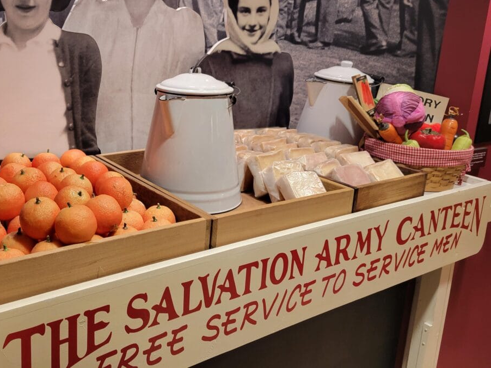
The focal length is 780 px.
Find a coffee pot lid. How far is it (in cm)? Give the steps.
Location: (194, 85)
Opposite edges: (157, 84), (233, 87)
Size in the image = √((233 - 157)² + (87 - 84)²) = 76 px
Physical size ≈ 15.7 cm
Depth = focal length · physical size / size in the image = 780 · 15.7 / 76 = 161.1 cm
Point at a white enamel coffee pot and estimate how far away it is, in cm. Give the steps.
Location: (194, 142)
Opposite edges: (184, 74), (204, 210)
Size in the image = √((204 - 184)² + (210 - 74)²) = 137 px
Physical size ≈ 28.3 cm
Depth = focal length · physical size / size in the image = 780 · 28.3 / 137 = 161.1 cm
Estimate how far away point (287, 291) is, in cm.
157.2
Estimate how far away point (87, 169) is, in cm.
156.9
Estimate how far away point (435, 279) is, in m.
2.091
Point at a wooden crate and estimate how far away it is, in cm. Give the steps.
Location: (259, 210)
Opposite edges: (103, 161), (348, 212)
Size in the image = √((348 - 103)² + (212 - 161)²) = 250 px
Physical size ≈ 51.2 cm
Depth = focal length · physical size / size in the image = 780 · 51.2 / 250 = 159.7 cm
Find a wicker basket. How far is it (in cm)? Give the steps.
Location: (426, 161)
Opposite edges: (365, 145), (468, 170)
Size in the image = √((468 - 365)² + (170 - 145)²) = 106 px
Physical size ≈ 25.9 cm
Depth = focal length · physical size / size in the image = 780 · 25.9 / 106 = 190.6 cm
